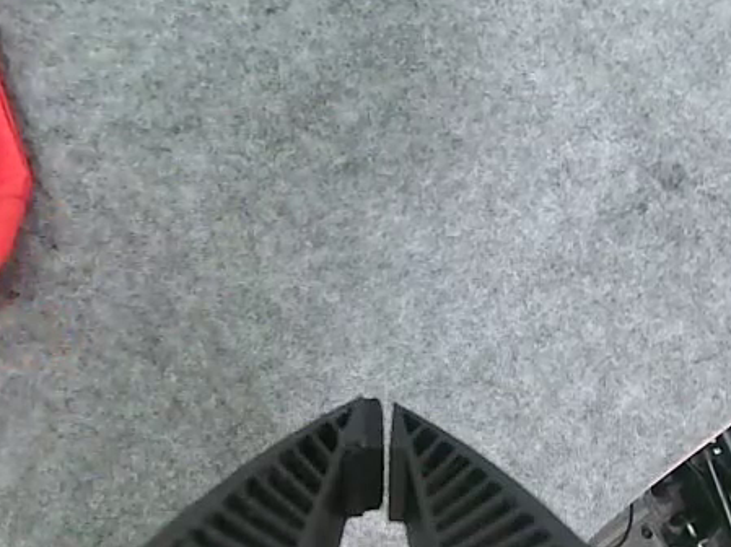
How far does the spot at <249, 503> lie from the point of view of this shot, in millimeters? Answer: 101 millimeters
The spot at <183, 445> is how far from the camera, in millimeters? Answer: 255 millimeters
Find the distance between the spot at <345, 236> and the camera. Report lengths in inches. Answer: 10.6 inches
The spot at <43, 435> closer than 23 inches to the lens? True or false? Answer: True
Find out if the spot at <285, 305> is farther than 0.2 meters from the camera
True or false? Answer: True
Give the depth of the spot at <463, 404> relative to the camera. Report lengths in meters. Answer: 0.272 meters
